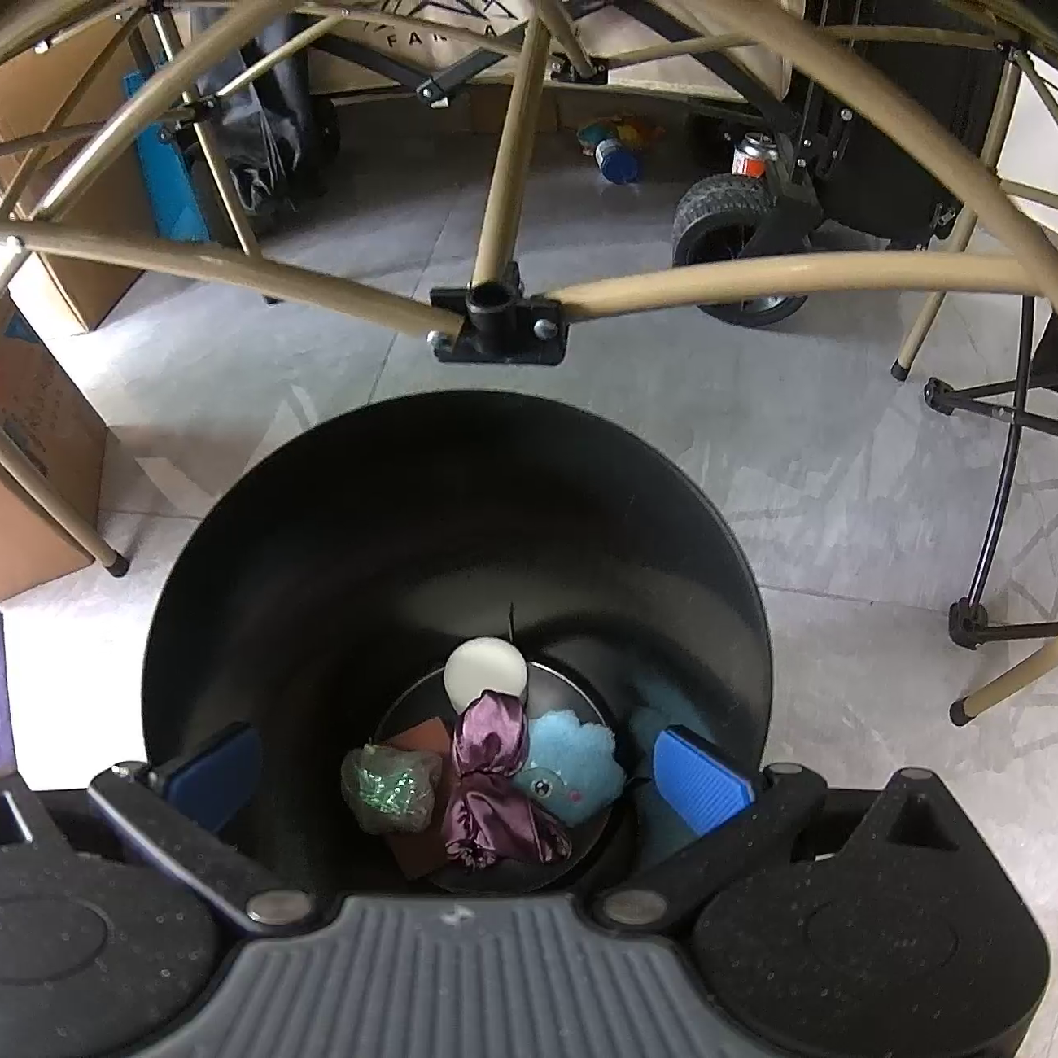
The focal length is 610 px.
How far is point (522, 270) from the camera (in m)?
0.702
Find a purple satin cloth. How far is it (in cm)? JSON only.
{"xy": [496, 782], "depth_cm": 36.7}
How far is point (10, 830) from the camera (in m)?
0.068
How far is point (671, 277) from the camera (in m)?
0.175
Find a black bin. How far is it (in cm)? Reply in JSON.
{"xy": [378, 522], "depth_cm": 29.3}
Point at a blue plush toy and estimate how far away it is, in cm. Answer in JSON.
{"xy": [569, 766], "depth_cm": 39.9}
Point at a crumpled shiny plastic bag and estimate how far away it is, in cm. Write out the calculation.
Pixel: (391, 788)
Endpoints: (341, 784), (436, 798)
Apparent size = √((436 - 341)² + (798 - 784)²) = 96 px
True size ≈ 6.0 cm
Distance from the camera = focal length · true size / apparent size = 610 · 6.0 / 96 = 38.1 cm
